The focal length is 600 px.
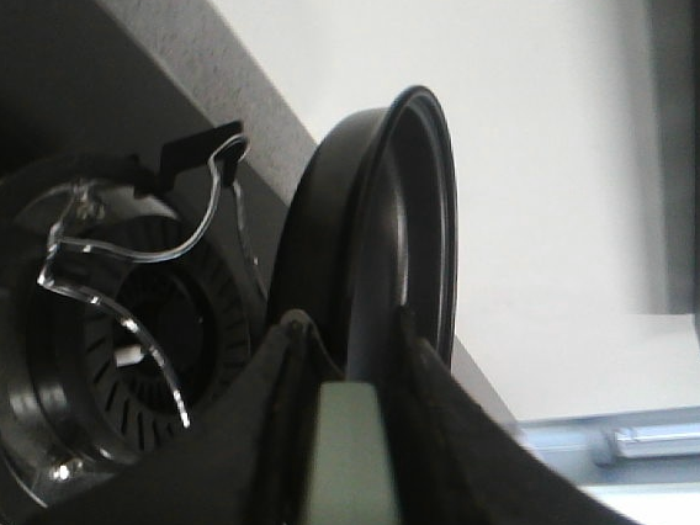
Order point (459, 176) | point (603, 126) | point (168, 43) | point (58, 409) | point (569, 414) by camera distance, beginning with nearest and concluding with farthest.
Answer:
point (58, 409)
point (168, 43)
point (603, 126)
point (459, 176)
point (569, 414)

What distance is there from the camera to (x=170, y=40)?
385 millimetres

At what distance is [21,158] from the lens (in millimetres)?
262

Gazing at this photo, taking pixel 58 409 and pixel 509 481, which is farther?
pixel 58 409

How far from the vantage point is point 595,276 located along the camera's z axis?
2.395ft

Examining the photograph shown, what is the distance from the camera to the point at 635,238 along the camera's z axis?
656mm

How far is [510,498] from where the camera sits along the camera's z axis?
0.201ft

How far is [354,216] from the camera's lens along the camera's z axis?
0.441 ft

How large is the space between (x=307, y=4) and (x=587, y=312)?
1.888 feet

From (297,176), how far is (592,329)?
1.777 feet

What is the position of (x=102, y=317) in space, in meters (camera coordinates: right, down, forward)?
(-0.096, 0.021, 0.237)

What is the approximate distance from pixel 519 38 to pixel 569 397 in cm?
80.7

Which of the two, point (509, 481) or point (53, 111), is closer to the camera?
point (509, 481)

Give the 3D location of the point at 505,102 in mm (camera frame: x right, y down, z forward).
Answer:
(129, -133, 498)

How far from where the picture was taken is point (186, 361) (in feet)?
0.92

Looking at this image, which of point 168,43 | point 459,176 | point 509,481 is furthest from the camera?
point 459,176

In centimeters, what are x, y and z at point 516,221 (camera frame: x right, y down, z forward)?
(17.7, -4.4, 63.9)

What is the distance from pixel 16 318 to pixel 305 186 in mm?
145

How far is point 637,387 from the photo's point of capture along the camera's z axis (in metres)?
1.04

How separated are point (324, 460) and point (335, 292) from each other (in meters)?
0.05

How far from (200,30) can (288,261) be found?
13.12 inches

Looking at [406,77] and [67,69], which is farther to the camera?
[406,77]

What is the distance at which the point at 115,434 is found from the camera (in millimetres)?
232
